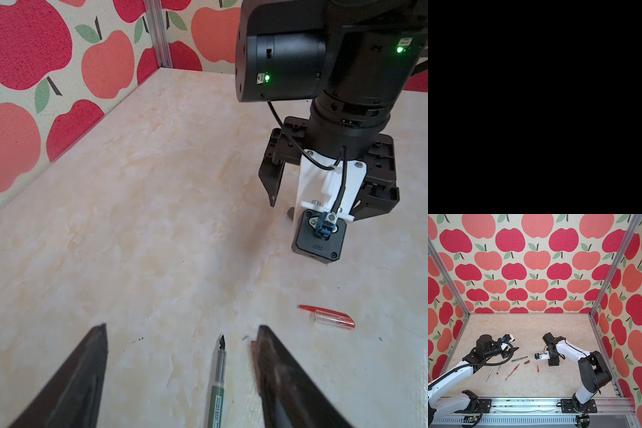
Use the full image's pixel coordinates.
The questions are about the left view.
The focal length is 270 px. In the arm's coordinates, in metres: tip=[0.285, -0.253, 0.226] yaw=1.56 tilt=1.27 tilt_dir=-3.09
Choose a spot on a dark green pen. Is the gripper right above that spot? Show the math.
Dark green pen: pixel (218, 381)
Going straight down, the gripper lands at: (227, 423)
Offset right in the image ≈ -0.004 m
Offset up in the image ≈ 0.030 m
Image right, in the arm's axes = (cos(yaw), sin(yaw)) = (cos(1.56), sin(1.56)) = (0.011, 1.000)
Image up, in the arm's axes = (-sin(yaw), cos(yaw)) = (-1.000, 0.011)
Move = offset right * image right + offset up * image up = -0.004 * (0.011, 1.000) + 0.030 * (-1.000, 0.011) = (-0.030, -0.004) m
Goal = tip + move = (0.285, -0.253) + (-0.030, -0.004) = (0.255, -0.257) m
Distance to move = sqrt((-0.030)^2 + (-0.004)^2) = 0.030 m
Lined up (within 0.02 m)? 0.030 >= 0.02, so no
